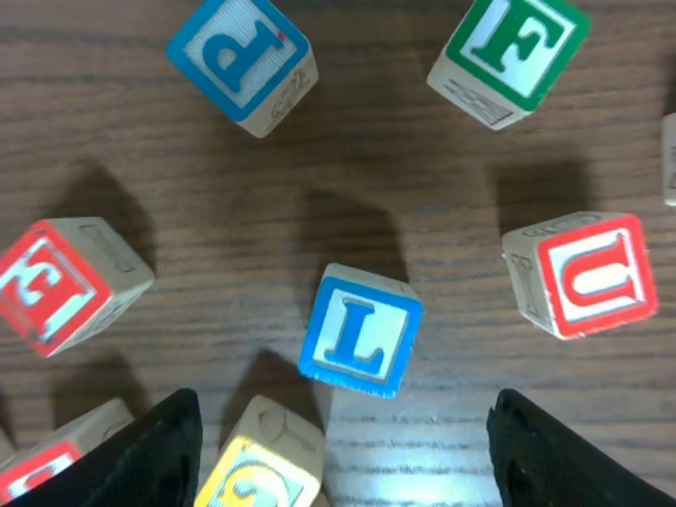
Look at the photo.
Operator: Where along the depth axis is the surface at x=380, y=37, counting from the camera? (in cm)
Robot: Around 15.2 cm
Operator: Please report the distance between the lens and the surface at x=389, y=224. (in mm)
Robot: Around 158 mm
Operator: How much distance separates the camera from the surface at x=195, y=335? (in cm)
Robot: Around 16.4 cm
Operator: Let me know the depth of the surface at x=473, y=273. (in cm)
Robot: Around 15.9 cm
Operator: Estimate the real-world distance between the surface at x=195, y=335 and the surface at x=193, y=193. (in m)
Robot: Around 0.050 m
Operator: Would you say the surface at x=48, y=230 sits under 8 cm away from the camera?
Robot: Nope
